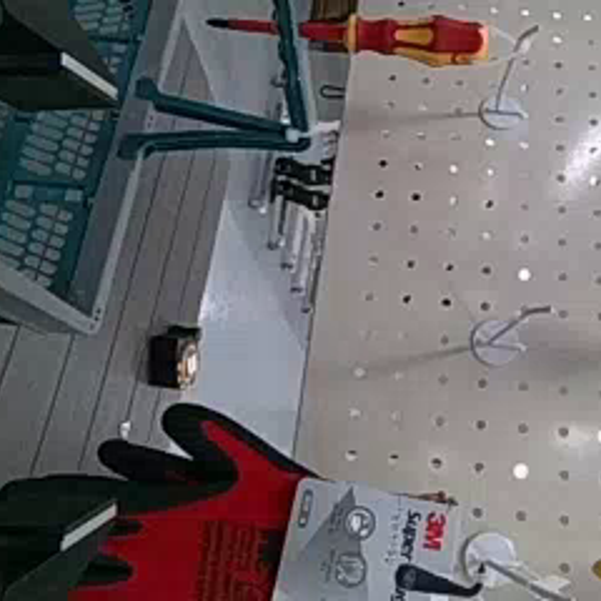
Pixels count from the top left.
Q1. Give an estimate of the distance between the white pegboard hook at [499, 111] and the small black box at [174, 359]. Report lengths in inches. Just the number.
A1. 21.6

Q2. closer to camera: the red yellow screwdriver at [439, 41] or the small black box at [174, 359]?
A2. red yellow screwdriver

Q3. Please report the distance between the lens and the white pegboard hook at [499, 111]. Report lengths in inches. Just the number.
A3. 18.1

